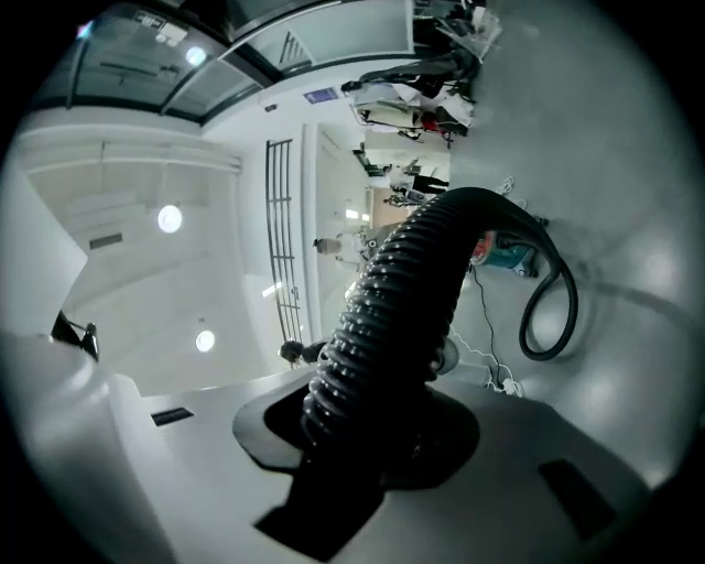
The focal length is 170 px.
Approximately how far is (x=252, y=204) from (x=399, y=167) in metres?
3.74

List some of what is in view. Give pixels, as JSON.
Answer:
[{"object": "hose", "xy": [408, 296]}]

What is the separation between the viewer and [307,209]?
10.501ft

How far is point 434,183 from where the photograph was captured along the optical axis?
321.4 centimetres

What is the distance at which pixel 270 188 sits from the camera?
3381 millimetres

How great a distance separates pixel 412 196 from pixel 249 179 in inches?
160.94

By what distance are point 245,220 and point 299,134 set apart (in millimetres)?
2565

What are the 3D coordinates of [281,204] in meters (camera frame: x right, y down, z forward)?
(-1.743, -1.854, 3.446)

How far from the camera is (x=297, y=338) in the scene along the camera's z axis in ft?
15.43

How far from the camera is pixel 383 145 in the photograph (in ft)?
9.59

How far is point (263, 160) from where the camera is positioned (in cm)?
318.9

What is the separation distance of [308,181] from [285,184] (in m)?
0.71

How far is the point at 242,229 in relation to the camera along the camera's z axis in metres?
3.92

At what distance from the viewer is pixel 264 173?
329.6cm

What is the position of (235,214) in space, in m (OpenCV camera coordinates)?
(-3.369, -1.945, 3.812)
